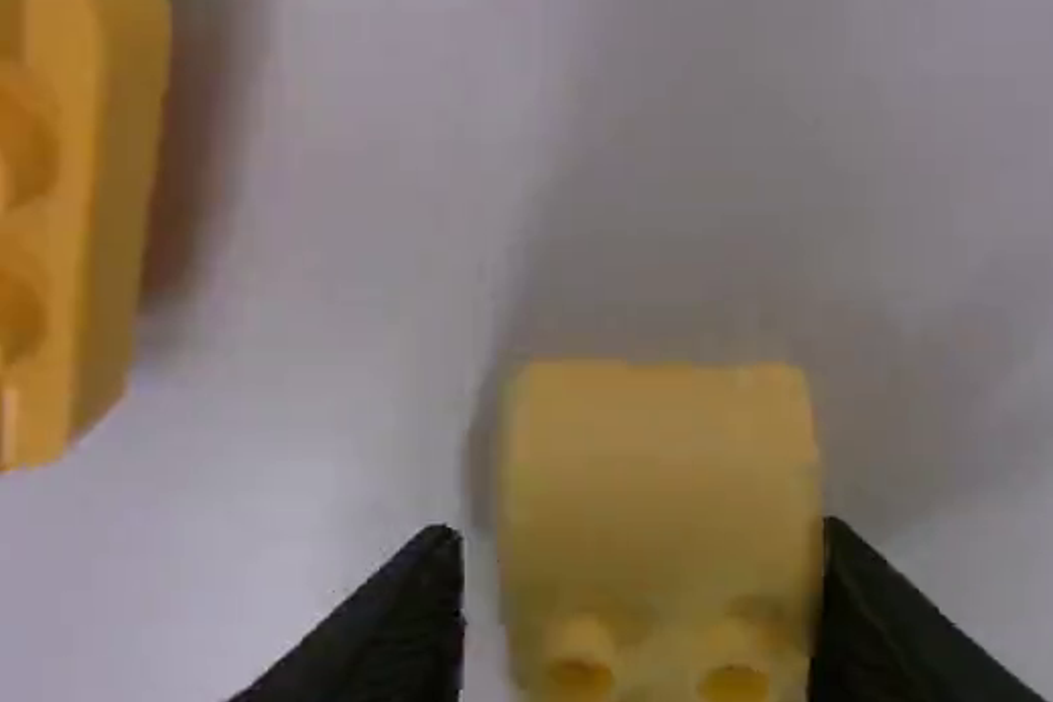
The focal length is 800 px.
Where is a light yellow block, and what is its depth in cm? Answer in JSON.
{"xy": [660, 536], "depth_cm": 7.8}
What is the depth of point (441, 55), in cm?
7.6
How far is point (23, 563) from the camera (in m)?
0.109
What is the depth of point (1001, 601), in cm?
10.4
